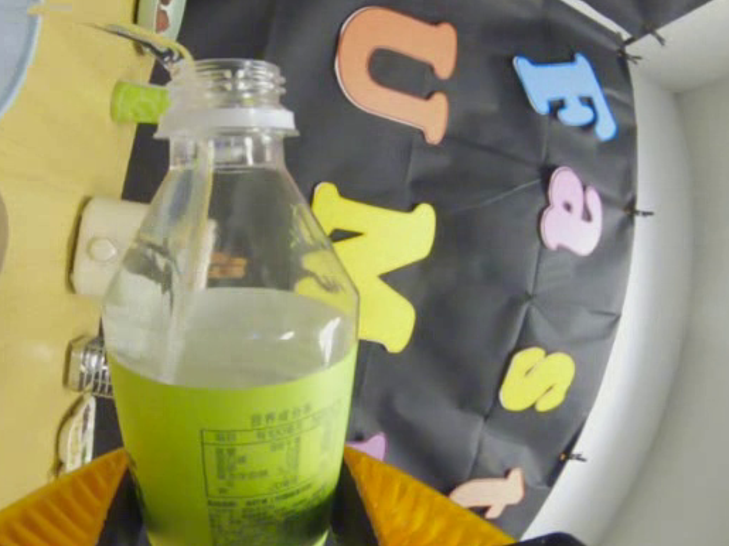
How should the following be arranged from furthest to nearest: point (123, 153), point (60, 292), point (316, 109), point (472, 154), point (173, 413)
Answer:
point (472, 154)
point (316, 109)
point (123, 153)
point (60, 292)
point (173, 413)

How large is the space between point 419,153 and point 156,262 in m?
0.90

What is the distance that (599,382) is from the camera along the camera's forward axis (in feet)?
3.97

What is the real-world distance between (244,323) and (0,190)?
1.232 feet

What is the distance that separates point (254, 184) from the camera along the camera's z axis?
0.10 m

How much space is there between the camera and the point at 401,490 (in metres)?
0.12

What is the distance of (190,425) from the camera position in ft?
0.29

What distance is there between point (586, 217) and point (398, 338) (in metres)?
0.65

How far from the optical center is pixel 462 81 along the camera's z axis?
0.95m

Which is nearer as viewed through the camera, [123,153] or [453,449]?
[123,153]

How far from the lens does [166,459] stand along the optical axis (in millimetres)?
91

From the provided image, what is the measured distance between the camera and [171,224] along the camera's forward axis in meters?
0.09

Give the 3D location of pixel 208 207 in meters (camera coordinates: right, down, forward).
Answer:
(-0.033, -0.017, 0.094)

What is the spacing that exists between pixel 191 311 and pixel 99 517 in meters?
0.07

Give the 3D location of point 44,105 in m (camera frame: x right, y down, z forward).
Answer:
(-0.316, -0.205, 0.353)

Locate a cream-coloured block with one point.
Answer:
[104,246]

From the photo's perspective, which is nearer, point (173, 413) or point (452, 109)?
point (173, 413)

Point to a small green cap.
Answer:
(139, 101)

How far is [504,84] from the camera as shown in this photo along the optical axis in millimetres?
1003
